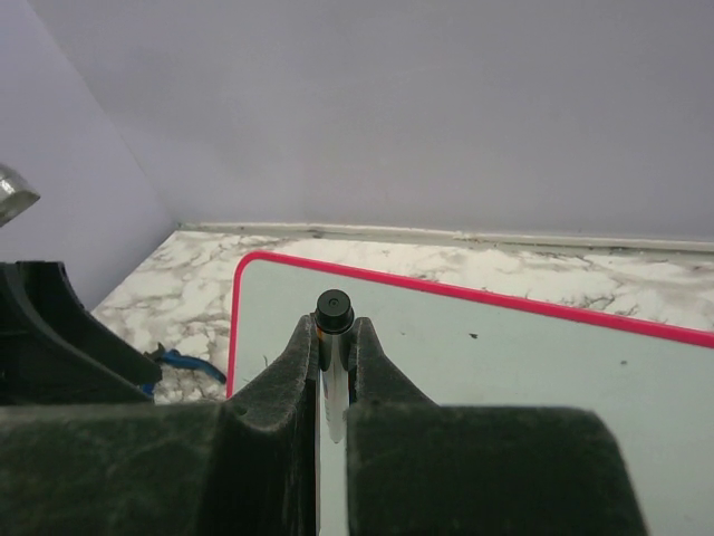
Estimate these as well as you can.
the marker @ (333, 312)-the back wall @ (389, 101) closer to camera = the marker
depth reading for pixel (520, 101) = 511 mm
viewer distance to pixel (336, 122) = 629 mm
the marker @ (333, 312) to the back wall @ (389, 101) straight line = 521 mm
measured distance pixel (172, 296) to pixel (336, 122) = 393 mm
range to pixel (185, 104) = 717 mm
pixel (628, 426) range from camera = 195 mm
